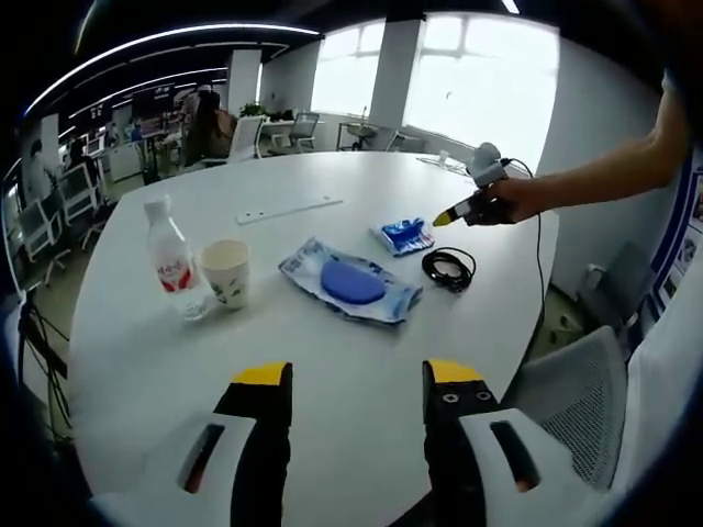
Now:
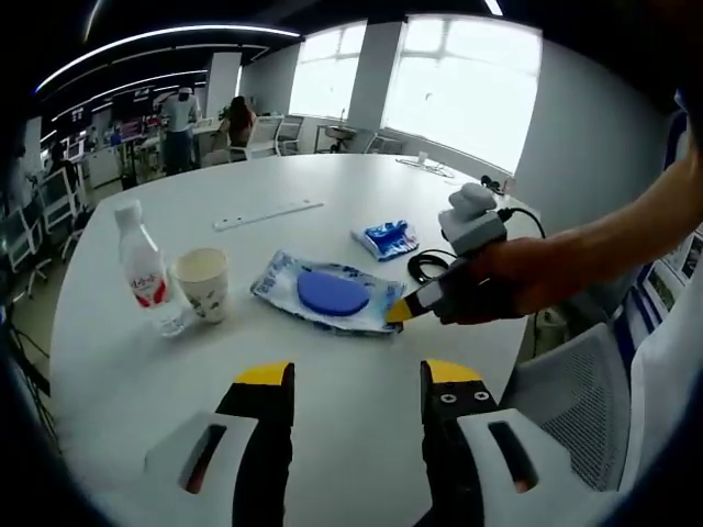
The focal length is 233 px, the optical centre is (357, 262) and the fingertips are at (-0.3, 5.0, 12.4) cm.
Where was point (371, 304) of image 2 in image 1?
[384, 297]
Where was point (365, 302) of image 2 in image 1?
[381, 294]
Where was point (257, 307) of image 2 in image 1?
[275, 297]
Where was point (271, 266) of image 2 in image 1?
[292, 257]
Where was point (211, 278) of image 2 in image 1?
[234, 267]
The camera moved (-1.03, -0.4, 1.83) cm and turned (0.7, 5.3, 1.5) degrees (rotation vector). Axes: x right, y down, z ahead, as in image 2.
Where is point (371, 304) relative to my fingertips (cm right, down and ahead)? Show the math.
Same point in image 1: (384, 297)
Lens distortion: small
Without the rotation = (384, 297) rotated by (-0.7, -5.3, -1.5) degrees = (363, 299)
Disparity in x = 363 − 371 = -8 px, too small to triangulate
Depth ≈ 32.9 cm
Right of the camera ≈ 2.0 cm
Down from the camera ≈ 6.1 cm
From the fingertips = (right, down, depth) − fingertips = (2.0, 6.1, 32.9) − (-0.3, 5.0, 12.4) = (2.3, 1.1, 20.5) cm
Would closing now pinch that exact spot? no
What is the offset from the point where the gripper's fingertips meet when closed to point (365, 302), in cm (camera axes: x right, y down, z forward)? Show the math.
Same point in image 1: (381, 294)
Lens distortion: small
Without the rotation = (381, 294) rotated by (-0.7, -5.3, -1.5) degrees = (360, 296)
Disparity in y = 296 − 302 = -6 px, too small to triangulate
Depth ≈ 32.5 cm
Right of the camera ≈ 1.0 cm
Down from the camera ≈ 5.7 cm
From the fingertips = (right, down, depth) − fingertips = (1.0, 5.7, 32.5) − (-0.3, 5.0, 12.4) = (1.3, 0.7, 20.1) cm
Would closing now pinch that exact spot? no
